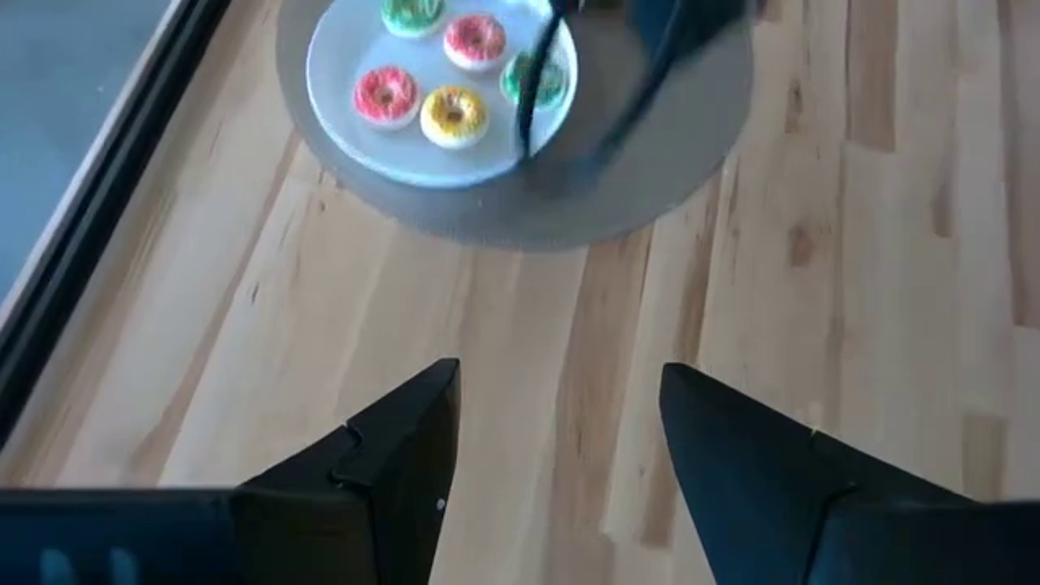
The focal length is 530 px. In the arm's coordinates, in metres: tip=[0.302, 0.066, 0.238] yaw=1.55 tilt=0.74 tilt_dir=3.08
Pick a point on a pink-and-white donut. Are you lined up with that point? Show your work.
Pink-and-white donut: at (384, 90)
Going straight down, the gripper lands at: (527, 476)
Error right in the picture ≈ -0.108 m
Error up in the picture ≈ 0.268 m
Picture right, in the arm's axes = (cos(yaw), sin(yaw)) = (cos(1.55), sin(1.55)) = (0.021, 1.000)
Picture up, in the arm's axes = (-sin(yaw), cos(yaw)) = (-1.000, 0.021)
Move = error right × picture right + error up × picture up = -0.108 × (0.021, 1.000) + 0.268 × (-1.000, 0.021) = (-0.270, -0.102) m
Goal = tip + move = (0.302, 0.066) + (-0.270, -0.102) = (0.032, -0.036) m
Length of the move = √((-0.270)² + (-0.102)²) = 0.289 m
Lined up (within 0.02 m)? 0.289 ≥ 0.02, so no
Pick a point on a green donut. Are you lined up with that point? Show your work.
Green donut: at (554, 75)
Going straight down, the gripper lands at: (527, 476)
Error right in the picture ≈ 0.020 m
Error up in the picture ≈ 0.285 m
Picture right, in the arm's axes = (cos(yaw), sin(yaw)) = (cos(1.55), sin(1.55)) = (0.021, 1.000)
Picture up, in the arm's axes = (-sin(yaw), cos(yaw)) = (-1.000, 0.021)
Move = error right × picture right + error up × picture up = 0.020 × (0.021, 1.000) + 0.285 × (-1.000, 0.021) = (-0.285, 0.026) m
Goal = tip + move = (0.302, 0.066) + (-0.285, 0.026) = (0.017, 0.092) m
Length of the move = √((-0.285)² + 0.026²) = 0.286 m
Lined up (within 0.02 m)? 0.286 ≥ 0.02, so no
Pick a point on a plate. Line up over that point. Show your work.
Plate: at (355, 47)
Going straight down, the gripper lands at: (527, 476)
Error right in the picture ≈ -0.137 m
Error up in the picture ≈ 0.316 m
Picture right, in the arm's axes = (cos(yaw), sin(yaw)) = (cos(1.55), sin(1.55)) = (0.021, 1.000)
Picture up, in the arm's axes = (-sin(yaw), cos(yaw)) = (-1.000, 0.021)
Move = error right × picture right + error up × picture up = -0.137 × (0.021, 1.000) + 0.316 × (-1.000, 0.021) = (-0.319, -0.130) m
Goal = tip + move = (0.302, 0.066) + (-0.319, -0.130) = (-0.017, -0.064) m
Length of the move = √((-0.319)² + (-0.130)²) = 0.344 m
Already lined up (within 0.02 m)? 0.344 ≥ 0.02, so no
